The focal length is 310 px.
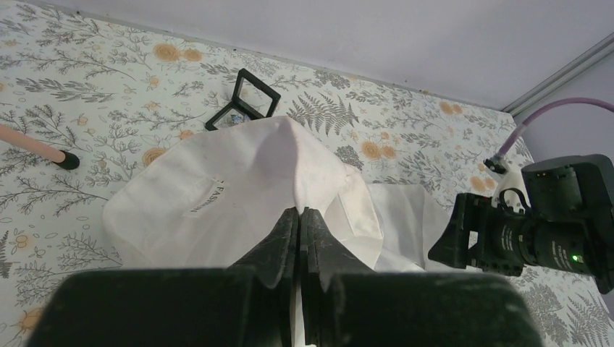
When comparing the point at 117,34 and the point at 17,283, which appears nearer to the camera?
the point at 17,283

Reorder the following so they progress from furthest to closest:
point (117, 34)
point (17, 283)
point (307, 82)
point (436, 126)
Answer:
point (436, 126) → point (307, 82) → point (117, 34) → point (17, 283)

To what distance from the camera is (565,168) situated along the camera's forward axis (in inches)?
11.84

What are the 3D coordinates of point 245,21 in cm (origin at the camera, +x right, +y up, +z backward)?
(-10.9, 27.0, -53.7)

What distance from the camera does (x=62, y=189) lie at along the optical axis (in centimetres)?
35.9

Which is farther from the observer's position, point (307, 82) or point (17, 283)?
point (307, 82)

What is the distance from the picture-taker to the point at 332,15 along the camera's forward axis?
1.783 feet

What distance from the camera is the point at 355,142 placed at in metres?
0.574

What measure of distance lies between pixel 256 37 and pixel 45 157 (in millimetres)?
384

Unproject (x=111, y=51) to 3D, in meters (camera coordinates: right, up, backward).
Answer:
(-0.298, 0.190, -0.466)

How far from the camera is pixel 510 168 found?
39.8cm

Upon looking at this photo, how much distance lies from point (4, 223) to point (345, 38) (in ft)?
1.862

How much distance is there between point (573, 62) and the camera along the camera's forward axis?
71.9 cm

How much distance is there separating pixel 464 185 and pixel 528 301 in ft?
0.778

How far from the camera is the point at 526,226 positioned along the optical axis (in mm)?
354

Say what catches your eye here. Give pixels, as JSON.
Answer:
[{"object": "brooch", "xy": [233, 117]}]

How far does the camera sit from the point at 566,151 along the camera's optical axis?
2.445 ft

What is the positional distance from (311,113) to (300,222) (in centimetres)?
46.2
